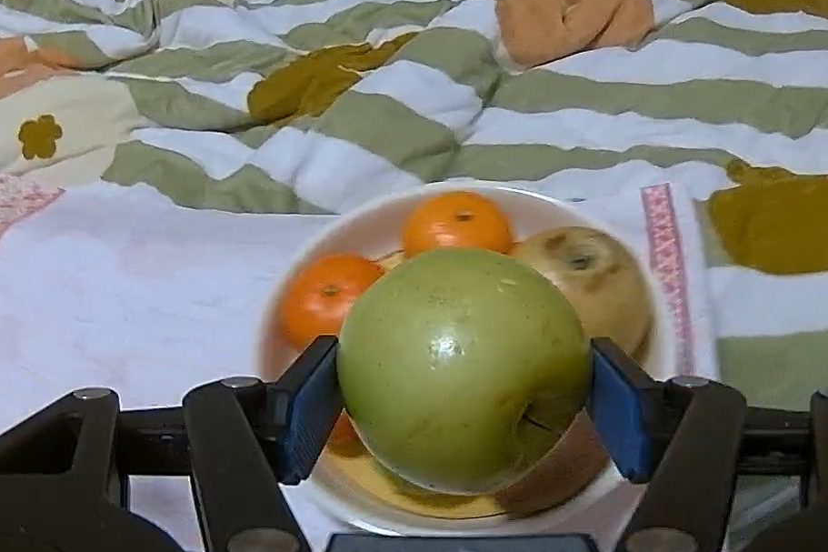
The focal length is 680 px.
spatial distance the white bowl at pixel (371, 231) to the big green apple at pixel (462, 354) - 0.260 m
the big green apple physical width - 0.047 m
depth reading for the big green apple - 0.114 m
